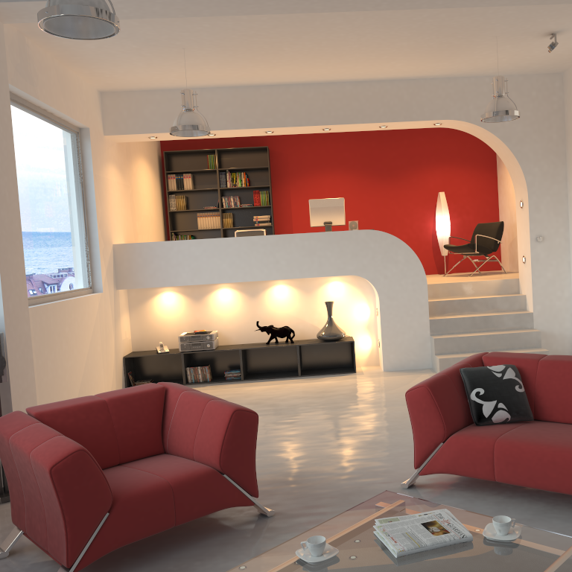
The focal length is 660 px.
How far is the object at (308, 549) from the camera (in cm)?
267.8
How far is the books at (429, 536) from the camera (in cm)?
281.4
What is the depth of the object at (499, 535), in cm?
276.8
